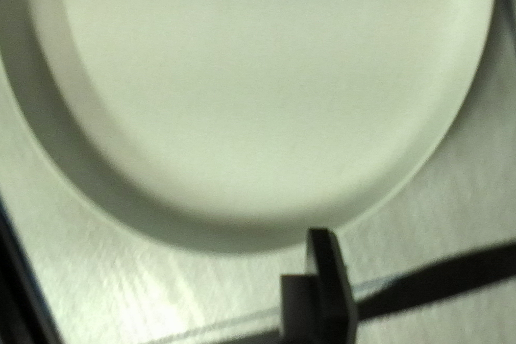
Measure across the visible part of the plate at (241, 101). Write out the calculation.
True size ≈ 22.7 cm
Opposite edges: (25, 115), (455, 115)
Size in pixels = 455 − 25 = 430 px
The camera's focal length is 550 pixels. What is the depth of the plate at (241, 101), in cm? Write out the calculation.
Depth = focal length × true size / size in pixels = 550 × 22.7 / 430 = 29.0 cm
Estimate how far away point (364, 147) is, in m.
0.283
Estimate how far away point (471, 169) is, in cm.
27.6
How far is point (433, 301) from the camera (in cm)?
29.7
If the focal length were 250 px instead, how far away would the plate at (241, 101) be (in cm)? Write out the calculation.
Depth = focal length × true size / size in pixels = 250 × 22.7 / 430 = 13.2 cm
